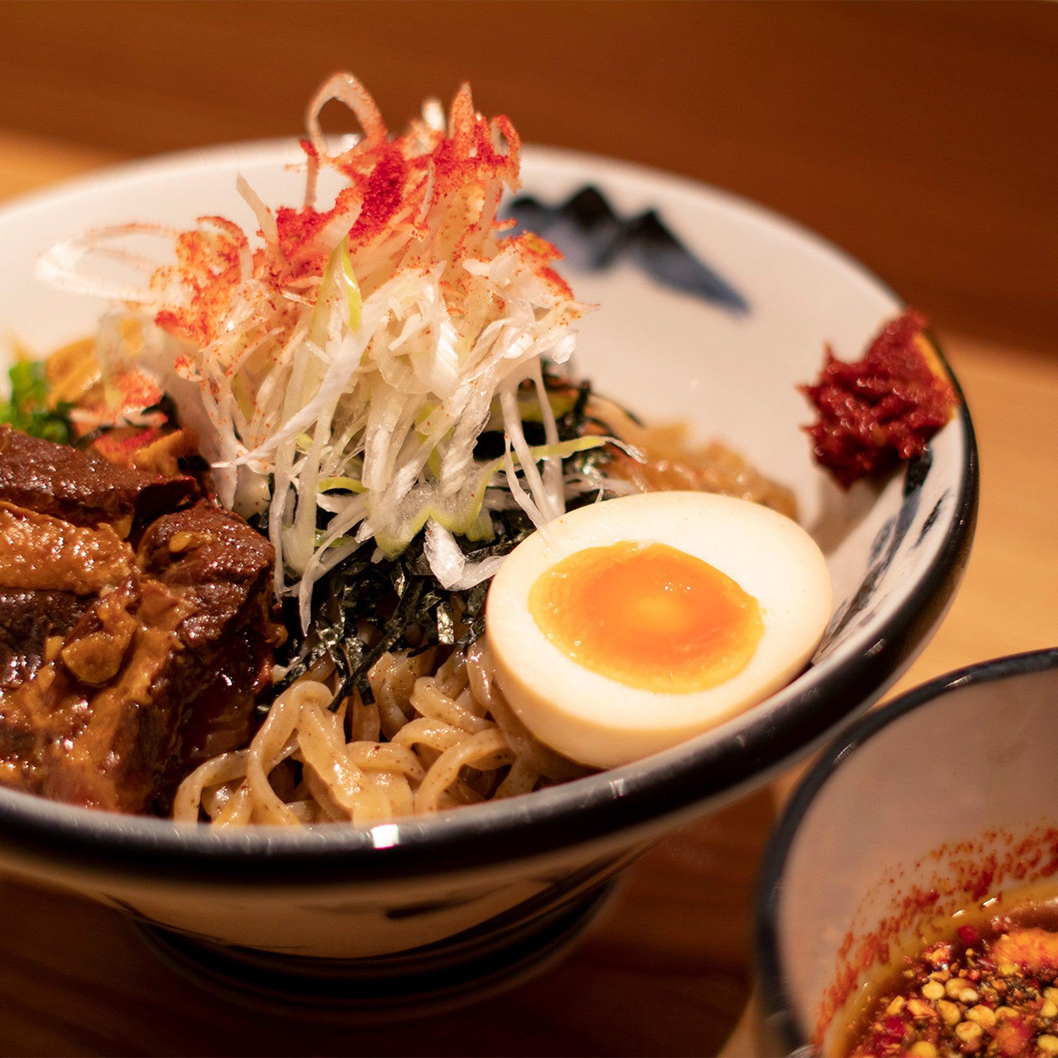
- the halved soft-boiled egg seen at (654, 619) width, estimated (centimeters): 3.9
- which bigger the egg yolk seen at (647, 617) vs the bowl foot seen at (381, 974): bowl foot
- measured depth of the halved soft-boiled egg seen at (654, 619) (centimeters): 24.4
